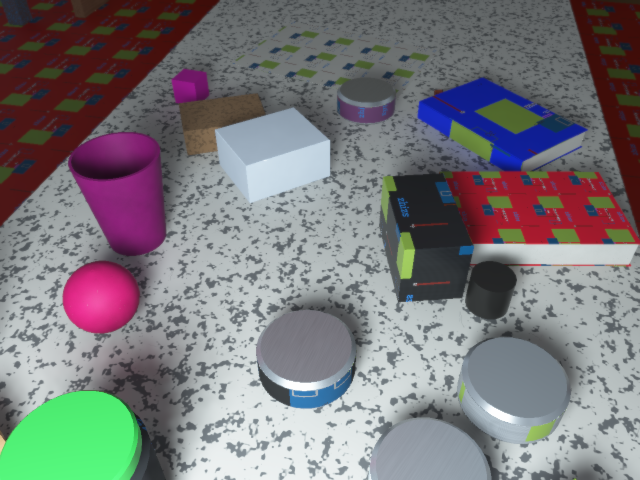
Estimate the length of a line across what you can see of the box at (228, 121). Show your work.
True size ≈ 9.4 cm
Endpoints: (183, 129), (254, 118)
Apparent size = √((254 - 183)² + (129 - 118)²) = 72 px
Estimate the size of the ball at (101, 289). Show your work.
True size ≈ 6.4 cm
Endpoints: (101, 261), (101, 333)
Apparent size = 333 - 261 = 72 px
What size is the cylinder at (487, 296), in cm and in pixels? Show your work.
True size ≈ 5.5 cm
Endpoints: (481, 317), (498, 262)
Apparent size = √((498 - 481)² + (317 - 262)²) = 58 px
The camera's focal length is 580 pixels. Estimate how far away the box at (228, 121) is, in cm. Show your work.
Distance = focal length × true size / apparent size = 580 × 9.4 / 72 = 75.7 cm
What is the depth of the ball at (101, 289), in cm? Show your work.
Distance = focal length × true size / apparent size = 580 × 6.4 / 72 = 51.6 cm
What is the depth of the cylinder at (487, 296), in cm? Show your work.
Distance = focal length × true size / apparent size = 580 × 5.5 / 58 = 55.0 cm
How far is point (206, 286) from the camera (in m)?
0.587
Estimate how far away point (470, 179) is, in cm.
66.9
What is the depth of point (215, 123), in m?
0.758
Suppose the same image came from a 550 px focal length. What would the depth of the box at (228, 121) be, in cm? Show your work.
Distance = focal length × true size / apparent size = 550 × 9.4 / 72 = 71.8 cm
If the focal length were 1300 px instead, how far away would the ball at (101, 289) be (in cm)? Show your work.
Distance = focal length × true size / apparent size = 1300 × 6.4 / 72 = 115.6 cm
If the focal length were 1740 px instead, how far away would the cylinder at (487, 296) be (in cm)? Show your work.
Distance = focal length × true size / apparent size = 1740 × 5.5 / 58 = 165.0 cm
